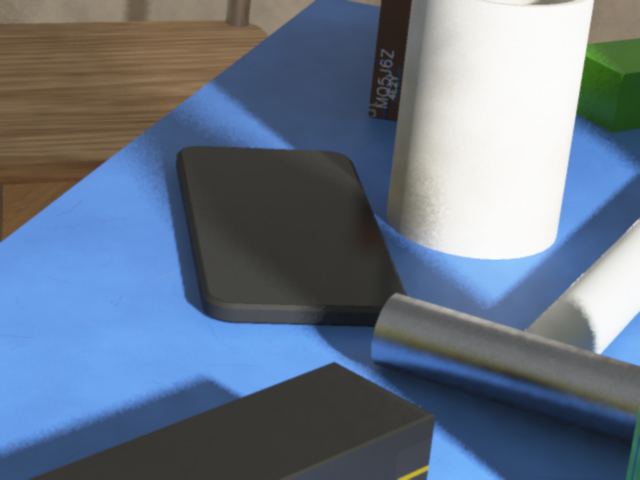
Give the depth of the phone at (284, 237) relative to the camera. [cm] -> ~77.4 centimetres
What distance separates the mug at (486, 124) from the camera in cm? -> ~77.2 centimetres
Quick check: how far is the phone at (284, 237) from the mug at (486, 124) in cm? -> ~9.1 centimetres
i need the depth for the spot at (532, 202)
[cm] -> ~79.1 centimetres
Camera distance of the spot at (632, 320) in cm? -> ~75.4 centimetres
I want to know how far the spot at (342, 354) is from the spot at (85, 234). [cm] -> ~13.3 centimetres
